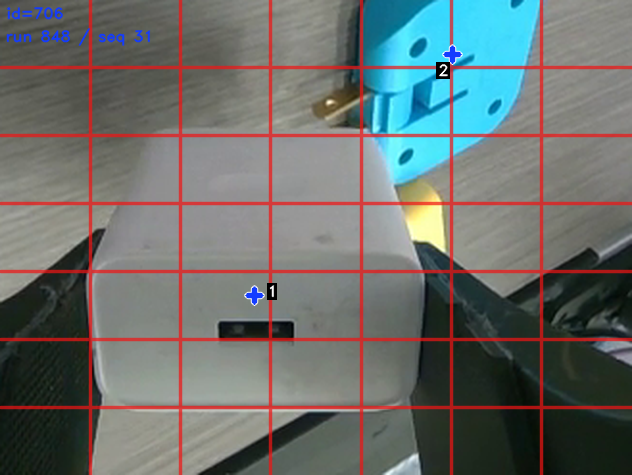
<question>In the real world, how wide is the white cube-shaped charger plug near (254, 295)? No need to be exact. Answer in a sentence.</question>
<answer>To grasp the white cube-shaped charger plug near (254, 295), the gripper must open about 5 centimeters.</answer>
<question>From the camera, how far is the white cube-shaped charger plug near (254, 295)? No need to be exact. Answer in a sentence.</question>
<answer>The z-distance from the camera to the white cube-shaped charger plug near (254, 295) is 11 centimeters.</answer>
